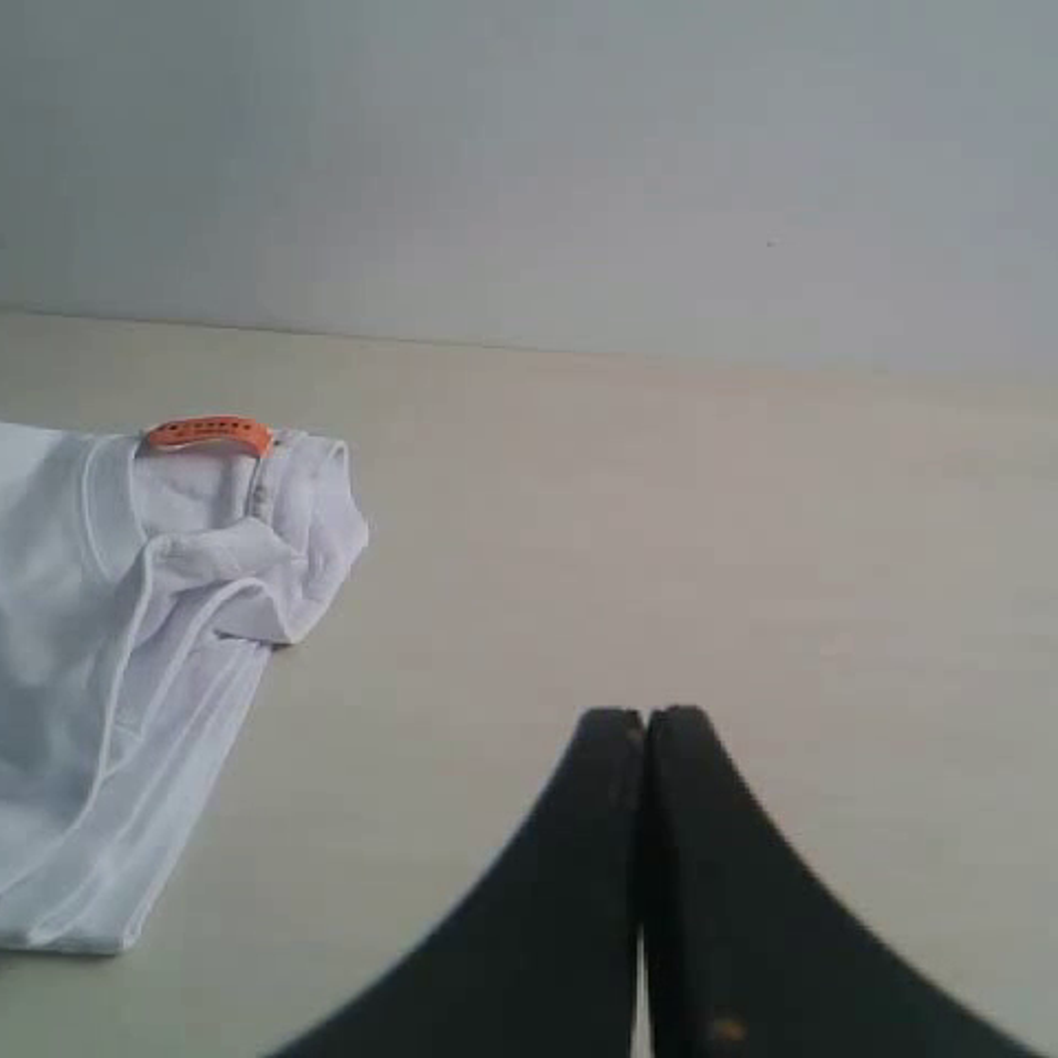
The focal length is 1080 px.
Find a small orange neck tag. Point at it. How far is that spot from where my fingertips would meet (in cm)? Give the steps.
Where the fingertips would meet: at (635, 773), depth ≈ 12.0 cm
Small orange neck tag: at (219, 428), depth ≈ 45.3 cm
Ahead = object depth − fingertip depth = 45.3 − 12.0 = 33.3 cm
Right of the fingertips ≈ -17.4 cm
Down from the fingertips ≈ -5.5 cm
Straight-line distance = √(ahead² + right² + down²) = √(33.3² + (-17.4)² + (-5.5)²) = 38.0 cm
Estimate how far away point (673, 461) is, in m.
0.546
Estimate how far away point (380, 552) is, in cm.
45.5
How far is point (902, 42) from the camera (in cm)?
57.8
